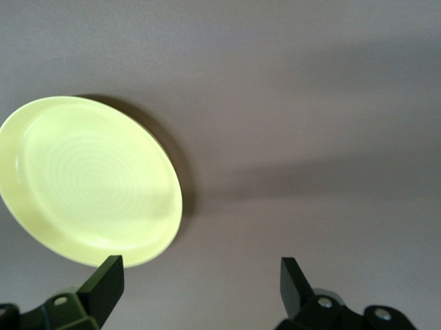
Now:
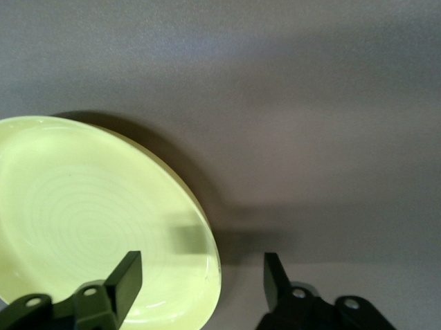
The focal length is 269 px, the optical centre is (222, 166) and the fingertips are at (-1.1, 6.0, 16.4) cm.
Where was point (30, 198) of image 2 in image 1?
[50, 156]
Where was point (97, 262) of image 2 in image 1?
[96, 203]
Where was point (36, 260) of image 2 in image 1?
[50, 202]
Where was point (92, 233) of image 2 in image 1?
[94, 181]
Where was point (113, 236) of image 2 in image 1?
[110, 182]
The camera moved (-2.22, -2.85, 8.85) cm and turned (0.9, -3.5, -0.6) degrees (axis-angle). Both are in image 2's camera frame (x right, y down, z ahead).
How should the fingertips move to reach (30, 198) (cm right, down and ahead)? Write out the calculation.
Same point in image 1: (50, 156)
Lens distortion: small
With the camera's turn undone = (50, 156) rotated by (-0.9, 3.5, 0.6) degrees = (72, 159)
Shift in x = 72 - 30 = 42 px
Pixels from centre = 72 - 222 = -150 px
Depth = (focal length * move right - pixels from centre * move ahead) / shift = (269 * (-2.22) - (-150) * 8.85) / 42 = (-597.18 - (-1327.5)) / 42 = 730.32 / 42 = 17.4 cm
Right of the camera ≈ -12.6 cm
Down from the camera ≈ 2.1 cm
From the fingertips = (right, down, depth) - fingertips = (-12.6, 2.1, 17.4) - (-1.1, 6.0, 16.4) = (-11.5, -3.9, 1.0) cm
If I closed now, would that point be between the fingertips? no
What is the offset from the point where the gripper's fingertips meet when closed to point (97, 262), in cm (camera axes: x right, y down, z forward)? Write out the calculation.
Same point in image 1: (96, 203)
Lens distortion: small
With the camera's turn undone = (96, 203) rotated by (-0.9, 3.5, 0.6) degrees = (115, 205)
Shift in y = 205 - 262 = -57 px
Pixels from centre = 205 - 166 = 39 px
Depth = (focal length * move down - pixels from centre * move ahead) / shift = (269 * (-2.85) - 39 * 8.85) / (-57) = (-766.65 - 345.15) / (-57) = -1111.8 / (-57) = 19.5 cm
Right of the camera ≈ -9.2 cm
Down from the camera ≈ 7.1 cm
From the fingertips = (right, down, depth) - fingertips = (-9.2, 7.1, 19.5) - (-1.1, 6.0, 16.4) = (-8.1, 1.1, 3.1) cm
If I closed now, would that point be between the fingertips? no
